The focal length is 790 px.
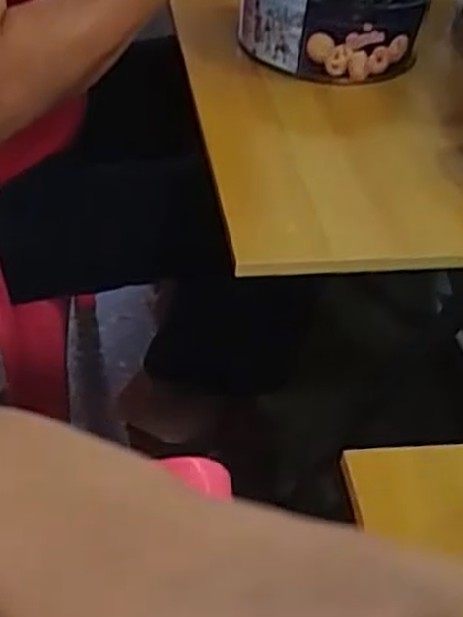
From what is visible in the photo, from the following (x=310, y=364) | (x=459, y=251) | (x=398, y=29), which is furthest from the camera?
(x=310, y=364)

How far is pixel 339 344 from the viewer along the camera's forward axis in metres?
1.250

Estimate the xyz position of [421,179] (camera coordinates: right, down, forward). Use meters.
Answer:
(0.172, -0.115, 0.736)

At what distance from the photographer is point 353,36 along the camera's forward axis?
81.4 centimetres

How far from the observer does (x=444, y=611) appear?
0.688 feet

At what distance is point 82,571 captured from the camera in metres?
0.270

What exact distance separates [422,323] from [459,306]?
0.204 ft

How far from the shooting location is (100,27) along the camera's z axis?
2.287 feet

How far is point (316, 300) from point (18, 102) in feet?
2.257

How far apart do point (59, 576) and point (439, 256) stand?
16.80 inches

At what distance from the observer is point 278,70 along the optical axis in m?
0.865

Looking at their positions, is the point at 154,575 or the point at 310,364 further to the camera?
the point at 310,364

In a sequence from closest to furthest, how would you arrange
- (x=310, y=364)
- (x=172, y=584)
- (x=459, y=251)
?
(x=172, y=584), (x=459, y=251), (x=310, y=364)

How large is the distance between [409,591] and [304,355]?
1061 mm

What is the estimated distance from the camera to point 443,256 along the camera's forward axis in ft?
2.017

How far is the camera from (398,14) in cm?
83.5

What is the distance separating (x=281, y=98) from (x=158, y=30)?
350 millimetres

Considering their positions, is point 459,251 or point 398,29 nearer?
point 459,251

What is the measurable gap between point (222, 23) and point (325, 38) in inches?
8.30

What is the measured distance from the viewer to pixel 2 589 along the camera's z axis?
0.295 meters

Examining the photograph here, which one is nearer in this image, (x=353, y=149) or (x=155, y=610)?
(x=155, y=610)

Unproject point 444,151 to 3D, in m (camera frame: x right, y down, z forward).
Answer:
(0.198, -0.145, 0.759)

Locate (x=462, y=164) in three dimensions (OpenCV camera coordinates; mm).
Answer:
(210, -129, 740)
